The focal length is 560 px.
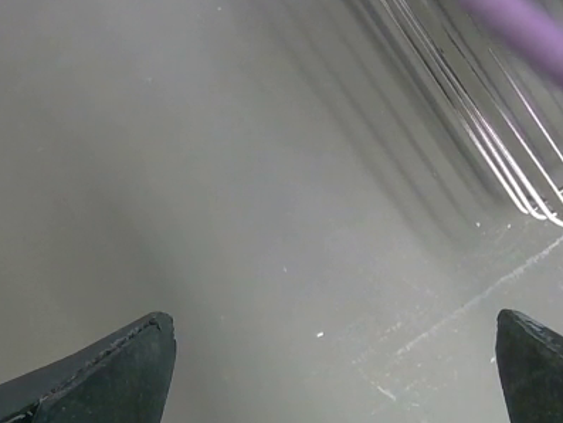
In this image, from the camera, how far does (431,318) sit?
363 mm

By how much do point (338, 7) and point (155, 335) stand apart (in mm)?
299

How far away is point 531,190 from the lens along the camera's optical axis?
0.361 m

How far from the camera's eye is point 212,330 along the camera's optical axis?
36.8 centimetres

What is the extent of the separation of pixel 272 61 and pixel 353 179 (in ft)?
0.308

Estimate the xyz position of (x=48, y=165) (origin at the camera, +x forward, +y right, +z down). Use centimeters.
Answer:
(37.6, -15.1, -2.9)

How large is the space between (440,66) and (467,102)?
1.20 inches

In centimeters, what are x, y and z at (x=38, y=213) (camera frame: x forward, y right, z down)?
(37.5, -15.7, 0.2)

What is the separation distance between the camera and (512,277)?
0.363 m

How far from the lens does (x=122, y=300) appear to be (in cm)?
37.1

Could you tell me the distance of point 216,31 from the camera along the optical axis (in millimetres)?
377

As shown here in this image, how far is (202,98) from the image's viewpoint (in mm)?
375

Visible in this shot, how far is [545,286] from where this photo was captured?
0.362 m

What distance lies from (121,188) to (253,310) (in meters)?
0.118

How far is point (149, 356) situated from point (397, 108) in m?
0.283

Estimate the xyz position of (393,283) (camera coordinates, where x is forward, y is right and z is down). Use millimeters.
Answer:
(365, 75, 48)

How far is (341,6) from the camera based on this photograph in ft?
1.231

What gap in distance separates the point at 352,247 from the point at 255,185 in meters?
0.076
